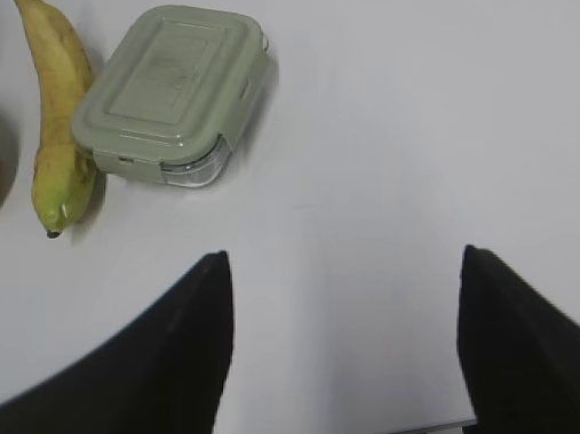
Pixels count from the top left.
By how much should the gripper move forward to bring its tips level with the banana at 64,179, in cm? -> 23 centimetres
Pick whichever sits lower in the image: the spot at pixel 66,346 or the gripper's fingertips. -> the spot at pixel 66,346
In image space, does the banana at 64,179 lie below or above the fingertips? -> above
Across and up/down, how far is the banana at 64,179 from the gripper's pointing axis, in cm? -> 18 centimetres to the left, then 8 centimetres down
